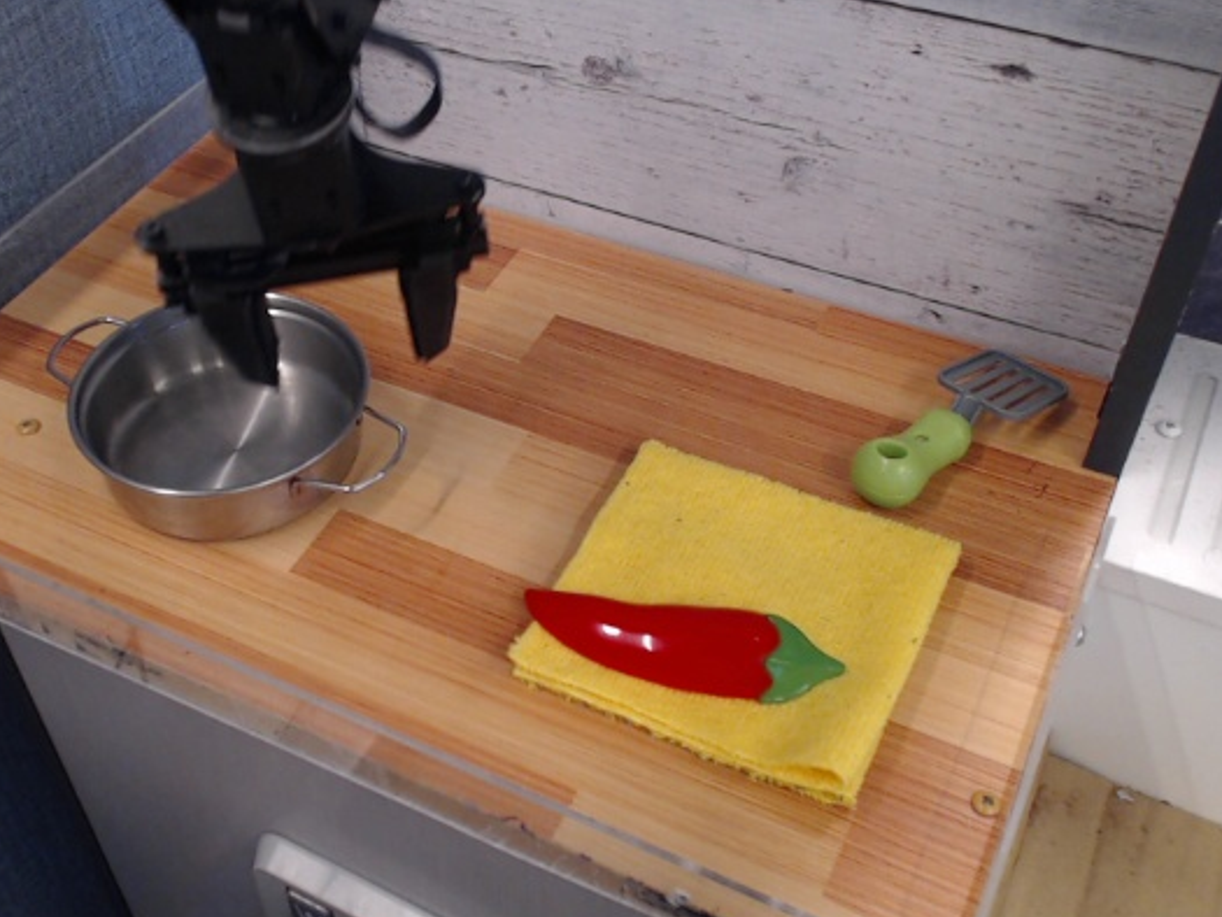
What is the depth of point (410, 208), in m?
0.411
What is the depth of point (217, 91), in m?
0.365
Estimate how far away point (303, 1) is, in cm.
34.4
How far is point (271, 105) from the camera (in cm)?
36.4
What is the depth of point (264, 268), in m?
0.425
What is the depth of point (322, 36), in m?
0.345
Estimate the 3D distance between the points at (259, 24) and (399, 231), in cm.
10.0
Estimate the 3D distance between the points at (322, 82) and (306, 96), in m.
0.009
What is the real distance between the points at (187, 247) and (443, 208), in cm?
7.5
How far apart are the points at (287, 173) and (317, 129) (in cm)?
2.3
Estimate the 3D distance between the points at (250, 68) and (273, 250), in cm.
8.2
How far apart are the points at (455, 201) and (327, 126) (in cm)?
5.5
